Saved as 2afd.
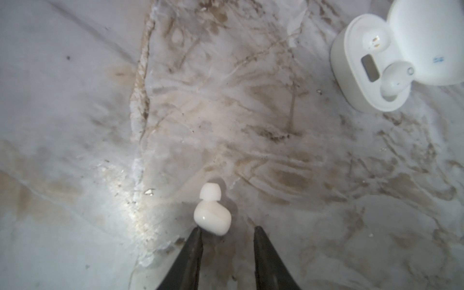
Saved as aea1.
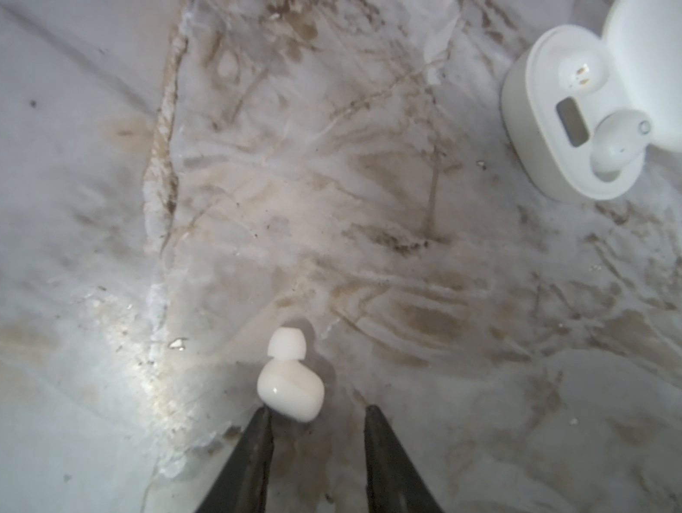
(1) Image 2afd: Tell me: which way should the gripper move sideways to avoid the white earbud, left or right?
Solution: Left
